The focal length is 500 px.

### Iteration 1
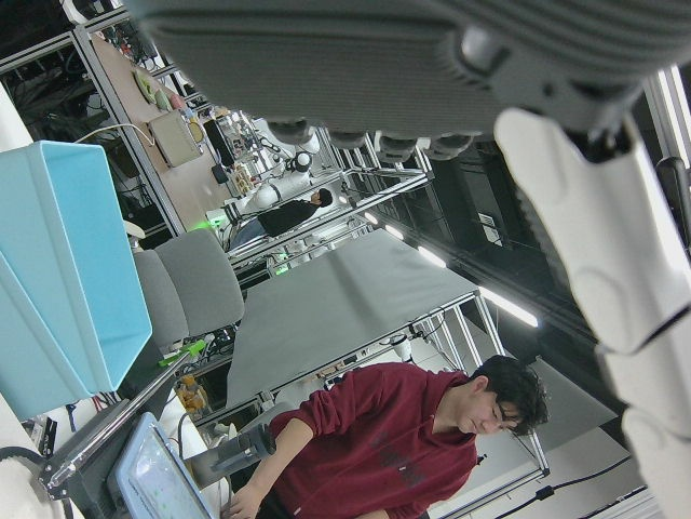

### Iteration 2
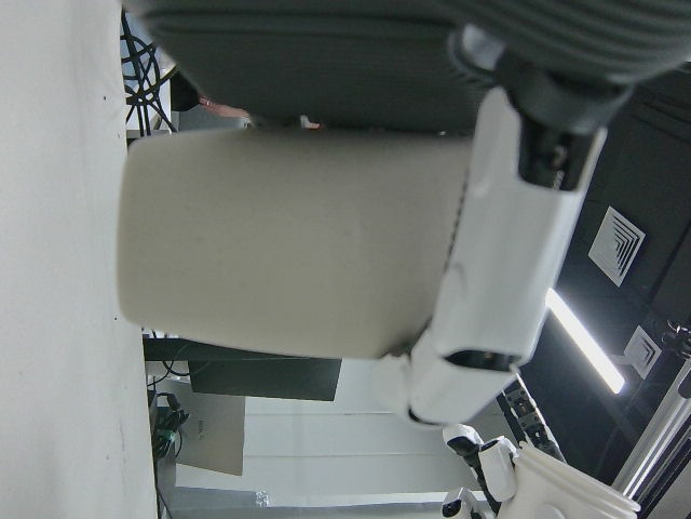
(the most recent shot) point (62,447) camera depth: 17 inches
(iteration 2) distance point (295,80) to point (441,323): 2 inches
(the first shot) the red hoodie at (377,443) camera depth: 60 inches
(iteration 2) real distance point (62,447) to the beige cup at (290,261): 17 inches
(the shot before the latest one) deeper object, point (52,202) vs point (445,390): Point (445,390)
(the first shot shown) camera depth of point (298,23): 3 inches
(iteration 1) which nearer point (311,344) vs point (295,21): Point (295,21)
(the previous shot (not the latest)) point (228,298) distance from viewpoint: 83 inches
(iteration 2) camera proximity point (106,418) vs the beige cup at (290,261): The beige cup at (290,261)
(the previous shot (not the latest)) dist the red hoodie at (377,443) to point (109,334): 38 inches
